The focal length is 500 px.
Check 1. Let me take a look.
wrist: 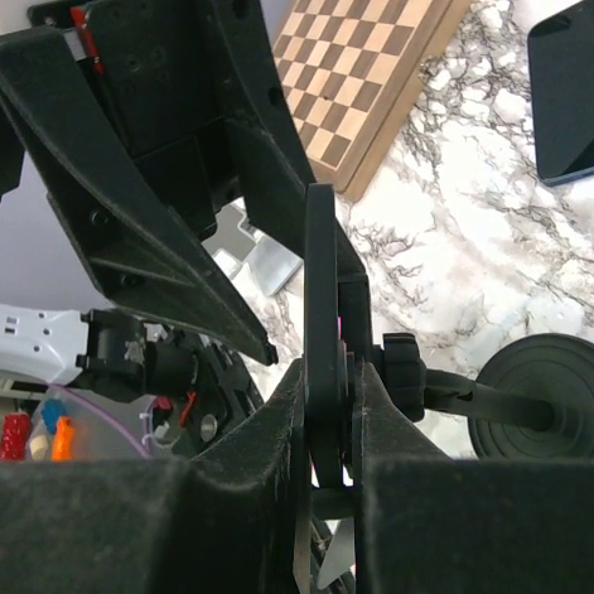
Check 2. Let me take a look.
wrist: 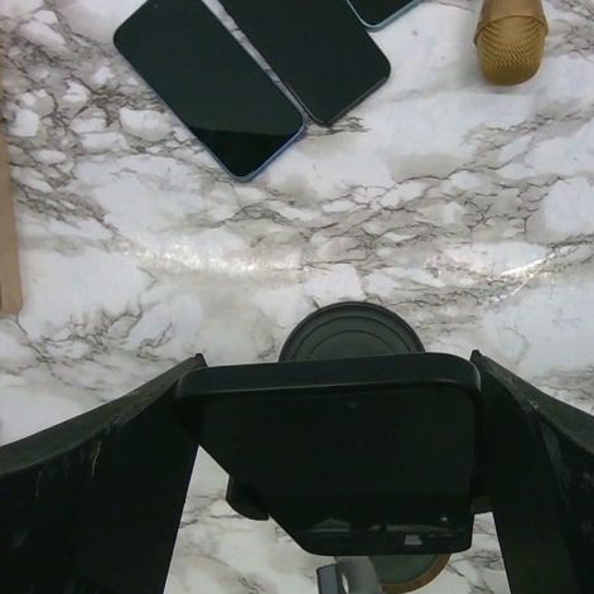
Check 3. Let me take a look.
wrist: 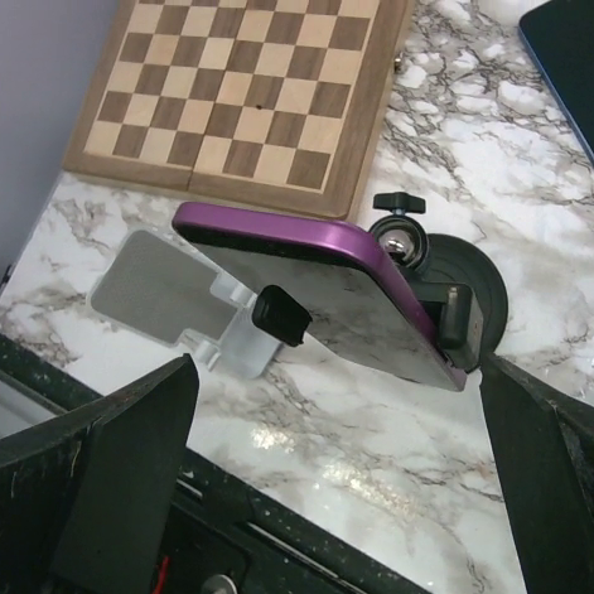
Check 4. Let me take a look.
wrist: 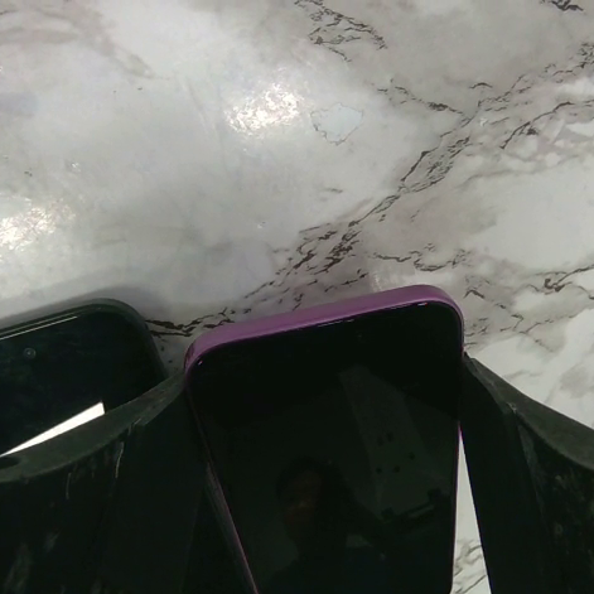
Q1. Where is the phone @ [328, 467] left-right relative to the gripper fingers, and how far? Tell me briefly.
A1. 0.1 inches left, approximately.

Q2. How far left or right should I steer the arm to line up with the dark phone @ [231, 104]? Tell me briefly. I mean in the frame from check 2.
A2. Looks like 3.3 inches left.

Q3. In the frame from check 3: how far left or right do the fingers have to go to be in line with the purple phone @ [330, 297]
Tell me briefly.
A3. Should be 0.1 inches left.

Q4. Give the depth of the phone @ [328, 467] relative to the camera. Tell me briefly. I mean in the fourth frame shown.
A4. 5.7 inches, roughly.

